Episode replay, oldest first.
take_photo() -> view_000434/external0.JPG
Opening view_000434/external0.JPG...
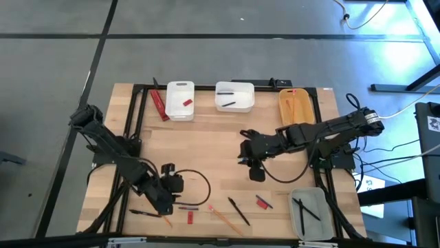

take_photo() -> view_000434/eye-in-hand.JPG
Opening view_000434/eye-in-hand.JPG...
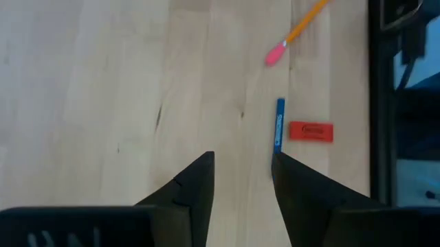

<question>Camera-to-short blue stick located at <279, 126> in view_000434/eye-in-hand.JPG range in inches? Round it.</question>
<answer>Approximately 9 in.</answer>
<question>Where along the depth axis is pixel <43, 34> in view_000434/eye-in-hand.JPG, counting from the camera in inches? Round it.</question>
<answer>9 in from the camera.</answer>
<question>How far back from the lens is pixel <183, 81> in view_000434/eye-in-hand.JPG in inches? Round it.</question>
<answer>That's 9 in.</answer>
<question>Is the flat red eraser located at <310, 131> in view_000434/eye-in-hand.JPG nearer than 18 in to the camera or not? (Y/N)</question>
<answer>Y.</answer>
